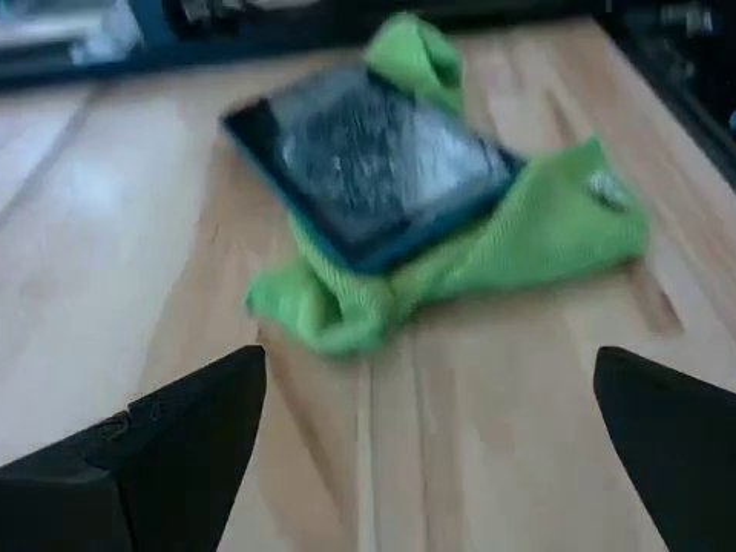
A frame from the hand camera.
Question: Say the depth of the lime microfiber cloth seen at (535, 230).
Answer: Approximately 22.5 cm

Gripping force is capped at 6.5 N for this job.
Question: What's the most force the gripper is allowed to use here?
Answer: 6.5 N

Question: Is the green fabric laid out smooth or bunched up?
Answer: Bunched up

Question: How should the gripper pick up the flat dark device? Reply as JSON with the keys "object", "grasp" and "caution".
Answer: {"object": "dark tablet-like device", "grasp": "hold it by opposite edges with gentle, even force", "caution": "avoid pressing on the glossy face and don't drag the cloth along with it"}

Question: If you stretched a string from the tablet seen at (368, 154) straight to the lime microfiber cloth seen at (535, 230), how long would it be?
Answer: Approximately 10.4 cm

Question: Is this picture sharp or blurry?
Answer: Blurry

Question: Which would the camera see as farther away: the spot at (71, 59) or the spot at (20, 364)?
Answer: The spot at (71, 59)

